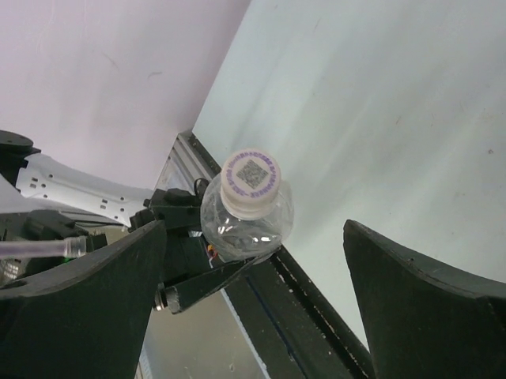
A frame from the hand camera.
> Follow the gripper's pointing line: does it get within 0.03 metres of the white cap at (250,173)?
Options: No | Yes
Yes
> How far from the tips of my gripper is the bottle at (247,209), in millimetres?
14 millimetres.
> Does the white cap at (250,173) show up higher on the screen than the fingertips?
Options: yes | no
yes
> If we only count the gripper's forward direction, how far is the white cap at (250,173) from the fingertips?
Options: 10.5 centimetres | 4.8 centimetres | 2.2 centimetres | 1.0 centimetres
2.2 centimetres
